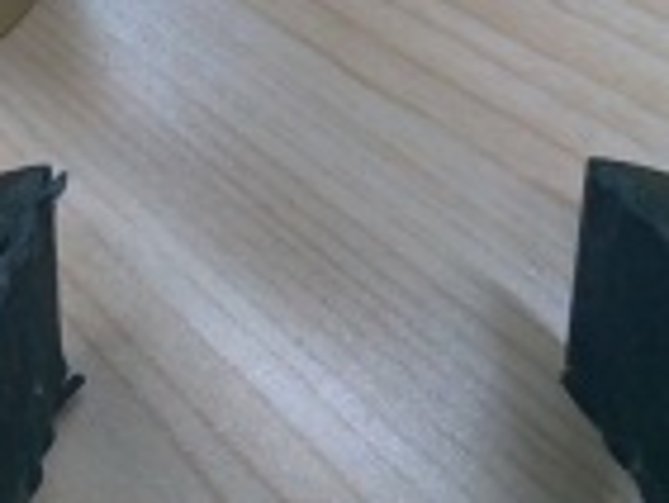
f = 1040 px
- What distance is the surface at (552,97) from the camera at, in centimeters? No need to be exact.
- 13 cm
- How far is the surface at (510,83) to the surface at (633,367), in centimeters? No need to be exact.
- 5 cm
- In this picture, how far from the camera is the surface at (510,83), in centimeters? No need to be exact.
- 13 cm
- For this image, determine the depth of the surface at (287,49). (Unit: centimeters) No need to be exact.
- 13 cm
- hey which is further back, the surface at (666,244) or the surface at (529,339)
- the surface at (529,339)
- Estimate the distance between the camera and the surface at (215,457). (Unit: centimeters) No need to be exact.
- 11 cm
